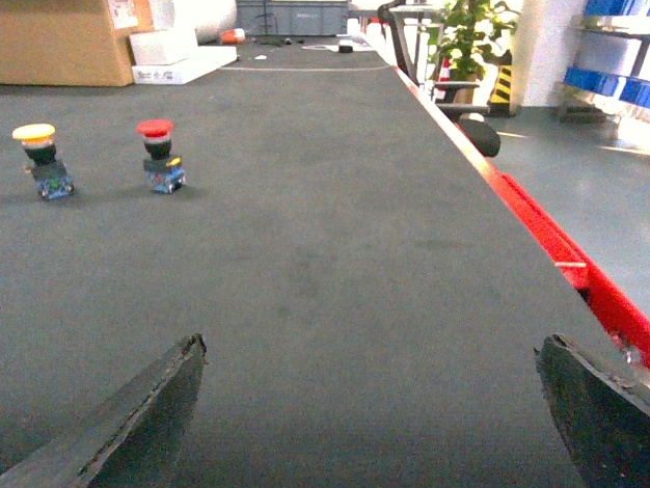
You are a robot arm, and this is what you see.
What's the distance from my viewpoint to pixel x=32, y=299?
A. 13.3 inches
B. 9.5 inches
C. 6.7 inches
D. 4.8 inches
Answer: A. 13.3 inches
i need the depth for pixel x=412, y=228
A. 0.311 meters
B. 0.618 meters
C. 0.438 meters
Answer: C. 0.438 meters
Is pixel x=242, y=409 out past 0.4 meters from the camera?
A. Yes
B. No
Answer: B. No
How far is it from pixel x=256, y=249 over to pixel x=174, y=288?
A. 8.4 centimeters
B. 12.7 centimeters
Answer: A. 8.4 centimeters
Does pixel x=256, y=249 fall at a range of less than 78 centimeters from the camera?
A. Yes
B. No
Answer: A. Yes
